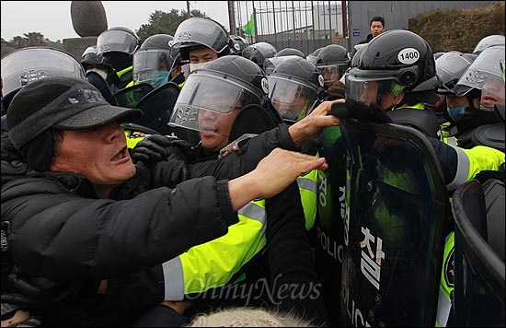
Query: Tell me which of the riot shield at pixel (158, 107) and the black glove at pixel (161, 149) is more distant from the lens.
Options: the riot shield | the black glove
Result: the riot shield
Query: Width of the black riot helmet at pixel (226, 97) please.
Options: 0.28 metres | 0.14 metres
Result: 0.28 metres
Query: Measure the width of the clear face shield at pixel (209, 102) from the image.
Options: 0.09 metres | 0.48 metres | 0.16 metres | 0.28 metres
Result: 0.28 metres
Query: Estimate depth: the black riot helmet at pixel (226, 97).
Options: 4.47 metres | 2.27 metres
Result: 2.27 metres
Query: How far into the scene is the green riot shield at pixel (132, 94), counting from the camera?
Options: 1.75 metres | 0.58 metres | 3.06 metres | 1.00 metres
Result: 3.06 metres
